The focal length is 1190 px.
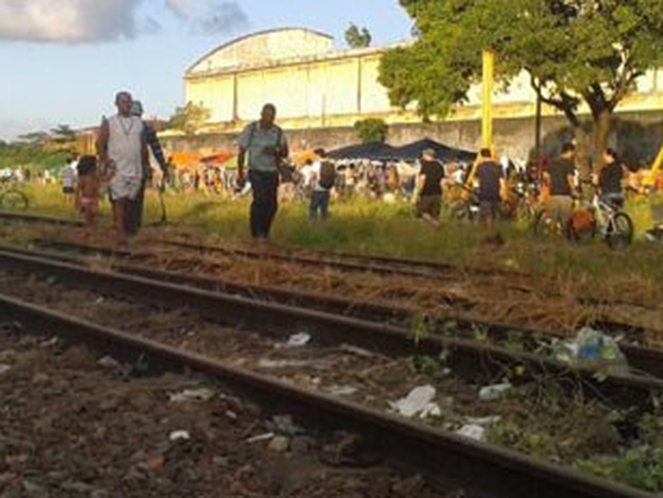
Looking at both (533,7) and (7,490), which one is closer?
(7,490)

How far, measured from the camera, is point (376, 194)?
38.1 metres

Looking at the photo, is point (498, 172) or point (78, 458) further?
point (498, 172)

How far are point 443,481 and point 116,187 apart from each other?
33.3 ft

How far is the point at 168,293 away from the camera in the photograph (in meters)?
10.1

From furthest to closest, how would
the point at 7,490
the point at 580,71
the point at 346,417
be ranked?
the point at 580,71
the point at 346,417
the point at 7,490

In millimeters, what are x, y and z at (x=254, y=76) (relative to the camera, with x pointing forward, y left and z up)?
(75920, 4936, 11066)

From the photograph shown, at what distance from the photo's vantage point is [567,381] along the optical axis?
645 centimetres

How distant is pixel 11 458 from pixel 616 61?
31.8 m

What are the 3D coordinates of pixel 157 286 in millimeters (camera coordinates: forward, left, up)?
(10260, 1503, -327)

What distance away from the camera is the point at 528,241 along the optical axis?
54.3ft

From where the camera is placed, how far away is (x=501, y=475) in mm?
4503

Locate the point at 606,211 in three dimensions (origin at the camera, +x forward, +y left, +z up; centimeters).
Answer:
(1715, -382, 54)

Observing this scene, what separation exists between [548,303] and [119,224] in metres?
7.29

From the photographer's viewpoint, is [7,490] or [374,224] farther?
[374,224]

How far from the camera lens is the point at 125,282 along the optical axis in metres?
10.6

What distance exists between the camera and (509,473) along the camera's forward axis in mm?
4469

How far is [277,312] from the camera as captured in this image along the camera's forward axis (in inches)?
345

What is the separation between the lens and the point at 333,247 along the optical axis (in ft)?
53.2

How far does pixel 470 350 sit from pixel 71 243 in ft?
32.1

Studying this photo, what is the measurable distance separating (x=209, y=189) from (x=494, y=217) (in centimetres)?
2420

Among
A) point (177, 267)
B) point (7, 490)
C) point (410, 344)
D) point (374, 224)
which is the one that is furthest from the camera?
point (374, 224)

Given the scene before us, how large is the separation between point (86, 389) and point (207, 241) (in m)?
9.22
